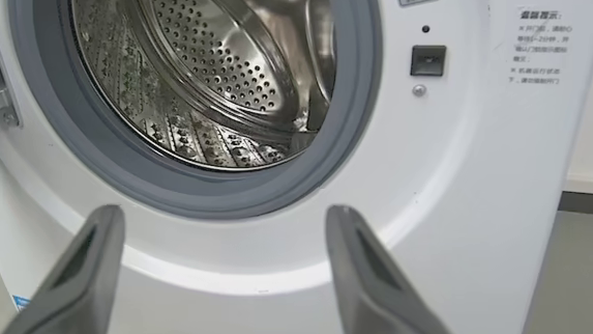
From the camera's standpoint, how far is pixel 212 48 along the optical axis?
0.82 meters

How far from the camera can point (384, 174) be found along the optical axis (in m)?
0.44

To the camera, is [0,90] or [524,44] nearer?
[524,44]

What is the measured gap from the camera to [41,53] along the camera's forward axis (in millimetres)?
471

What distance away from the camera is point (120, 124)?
1.854 ft

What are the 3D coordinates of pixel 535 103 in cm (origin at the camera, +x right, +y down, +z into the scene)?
(15.4, -4.1, 36.3)

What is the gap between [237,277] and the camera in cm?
53.2

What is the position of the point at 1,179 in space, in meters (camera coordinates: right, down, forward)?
(-0.342, 0.014, 0.549)

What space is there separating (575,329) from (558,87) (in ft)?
1.89

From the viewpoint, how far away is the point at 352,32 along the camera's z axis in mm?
387

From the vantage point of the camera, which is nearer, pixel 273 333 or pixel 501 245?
pixel 501 245

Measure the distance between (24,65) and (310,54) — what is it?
1.423ft

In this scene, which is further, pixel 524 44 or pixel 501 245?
pixel 501 245

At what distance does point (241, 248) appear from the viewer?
51.7 cm

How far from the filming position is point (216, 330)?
566 millimetres

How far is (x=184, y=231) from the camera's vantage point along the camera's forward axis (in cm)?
52.6

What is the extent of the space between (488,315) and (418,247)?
0.09 m

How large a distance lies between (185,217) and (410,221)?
0.22 metres

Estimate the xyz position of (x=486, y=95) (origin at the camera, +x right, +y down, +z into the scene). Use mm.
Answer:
(125, -47, 368)

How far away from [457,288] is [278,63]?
0.48m

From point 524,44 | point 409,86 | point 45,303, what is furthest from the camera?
point 409,86

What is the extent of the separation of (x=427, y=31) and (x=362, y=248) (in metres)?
0.30

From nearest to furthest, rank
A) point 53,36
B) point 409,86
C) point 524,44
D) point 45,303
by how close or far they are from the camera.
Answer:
1. point 45,303
2. point 524,44
3. point 409,86
4. point 53,36
